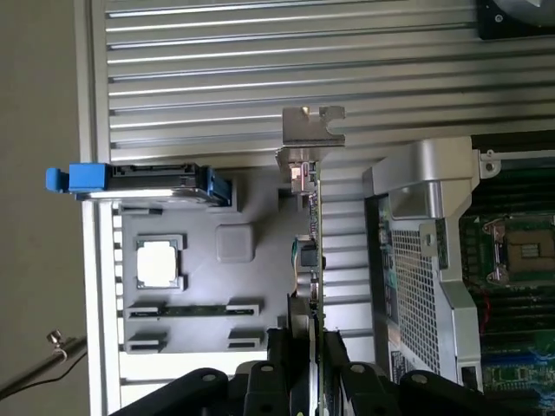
I'd like the distance from the camera to the gpu at x=313, y=259. (Unit: cm) Digits only.
13.5
How far apart, point to point, are the gpu at x=313, y=259 and the CPU chip at x=159, y=263 (cm)? Digits only.
28.9
Distance from the point at x=253, y=306 to the point at x=350, y=50 (cm)? Digits only.
32.2
Give an estimate of the distance between the point at x=49, y=33 and the point at x=146, y=342. (Unit: cm) Digits only.
148.3
From the viewpoint of this shot, is the CPU chip at x=159, y=263 under 20 cm away?
no
Let me know the depth of the point at x=127, y=69. (Unit: cm) Digits only.
41.5
I'm wondering how far the point at x=486, y=48 is from the point at x=263, y=260. (Unit: cm) Digits only.
37.5
Depth of the point at x=350, y=50 from the viewer (cm)? Digits only.
41.1
